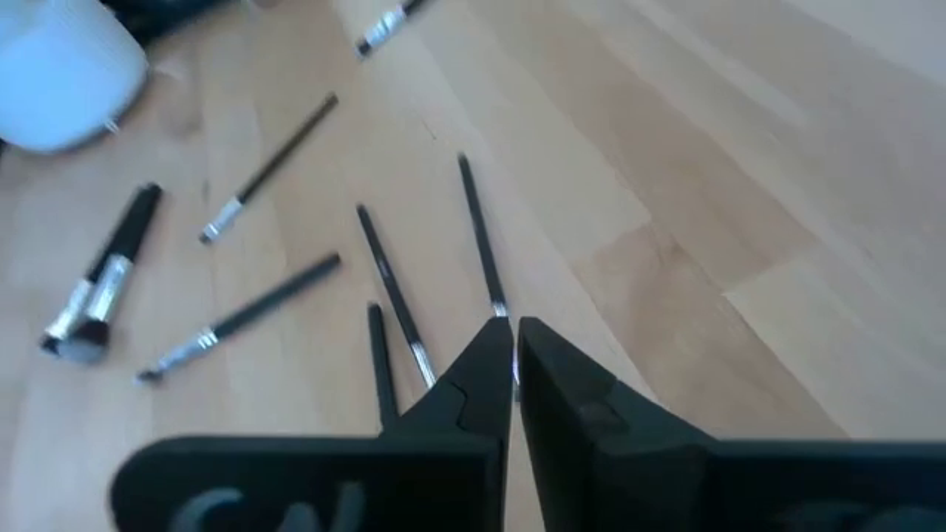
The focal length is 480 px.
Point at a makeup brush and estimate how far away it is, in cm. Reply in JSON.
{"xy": [215, 333], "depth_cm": 27.1}
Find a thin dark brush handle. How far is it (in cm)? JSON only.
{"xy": [303, 280], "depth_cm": 27.2}
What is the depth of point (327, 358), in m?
0.25
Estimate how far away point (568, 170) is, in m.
0.26
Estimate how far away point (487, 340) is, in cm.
9.1
